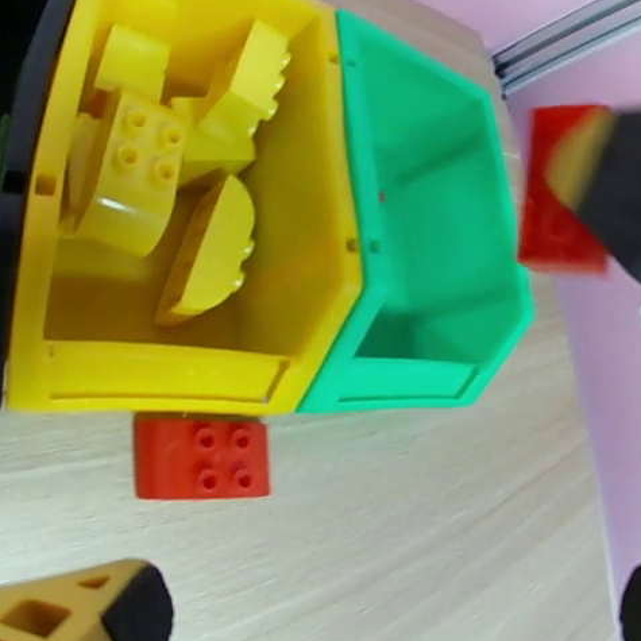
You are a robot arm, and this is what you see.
> Cropping away the half of the image without the red lego at <190, 456>, which half would be kept, left or right?
left
> Want the yellow bin at <89, 348> closer to the image centre? Push it from which side, left or right?
left
